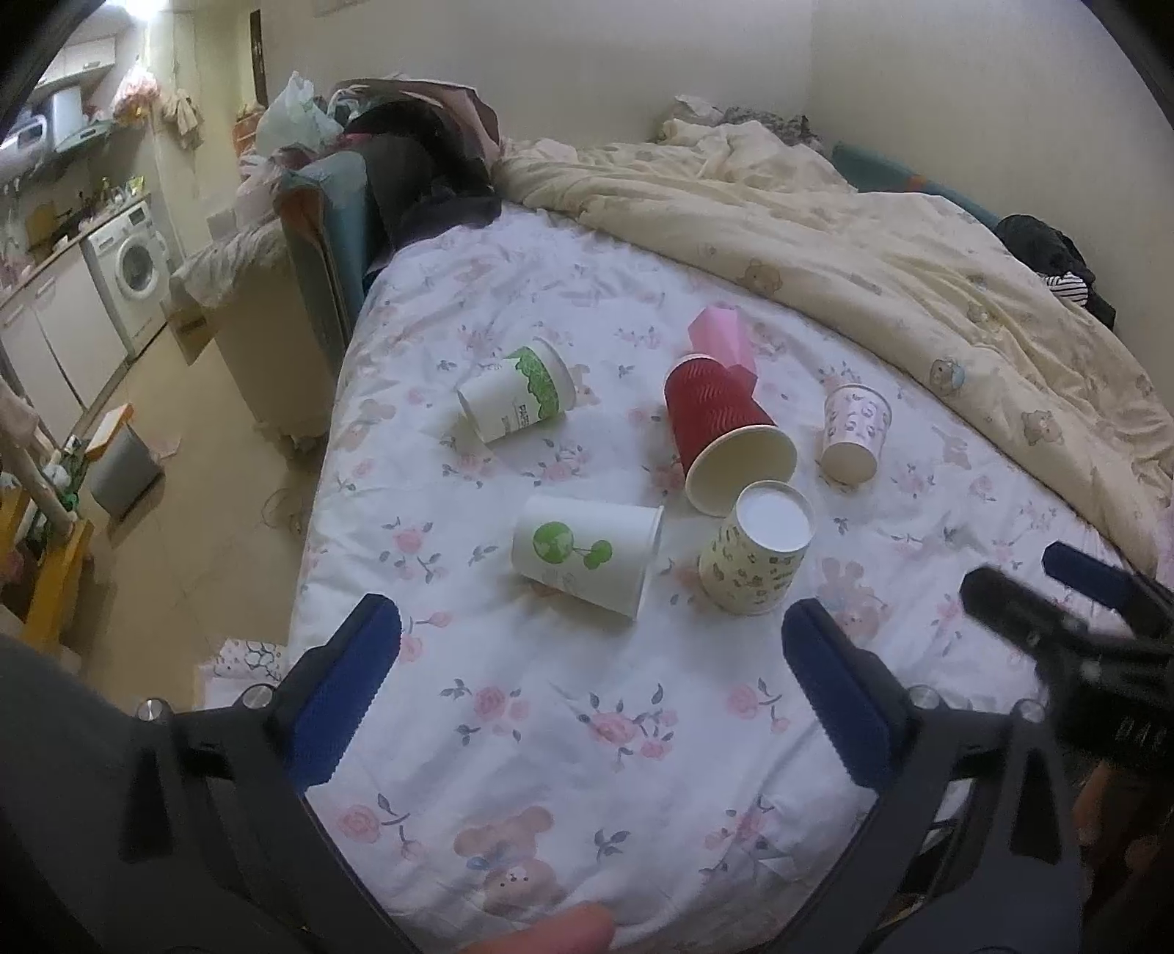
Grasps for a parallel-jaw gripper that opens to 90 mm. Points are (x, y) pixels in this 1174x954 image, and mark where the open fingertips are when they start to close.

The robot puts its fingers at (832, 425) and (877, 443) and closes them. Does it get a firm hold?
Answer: No

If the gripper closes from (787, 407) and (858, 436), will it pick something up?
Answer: No

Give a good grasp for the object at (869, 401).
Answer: [[817, 418], [892, 451]]

